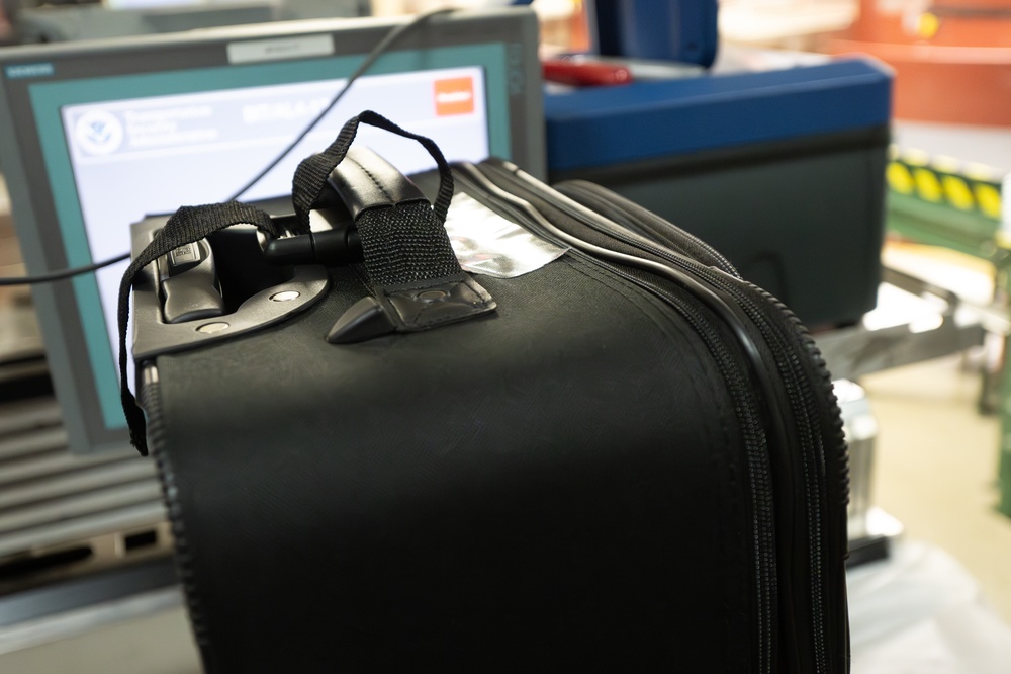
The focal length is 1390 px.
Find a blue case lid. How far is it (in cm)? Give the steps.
Pixel: (714, 110)
Opposite edges: (547, 132), (890, 89)
Span in the image = sqrt((890 - 547)**2 + (132 - 89)**2) = 346 px
True span ~ 36.0 cm
Depth = focal length * true span / span in the image = 1390 * 36.0 / 346 = 144.6 cm
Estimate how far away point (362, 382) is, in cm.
79.3
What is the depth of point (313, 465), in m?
0.767
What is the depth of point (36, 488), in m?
1.390
